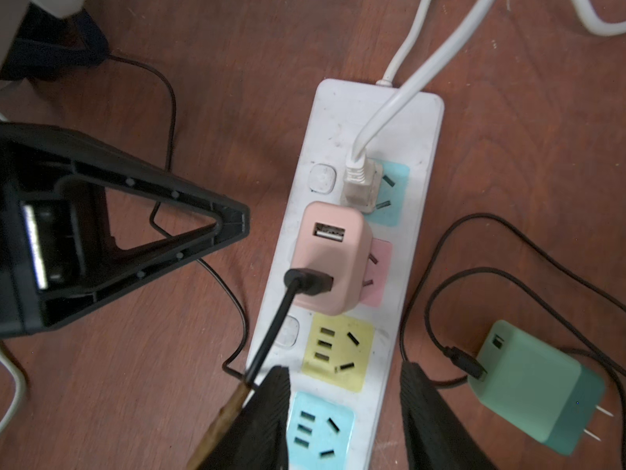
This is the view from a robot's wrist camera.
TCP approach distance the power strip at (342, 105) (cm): 11.1
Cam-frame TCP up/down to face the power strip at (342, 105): up
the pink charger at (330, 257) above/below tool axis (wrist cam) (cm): 3.6 up
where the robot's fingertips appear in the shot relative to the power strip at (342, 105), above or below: below
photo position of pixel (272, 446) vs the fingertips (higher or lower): lower
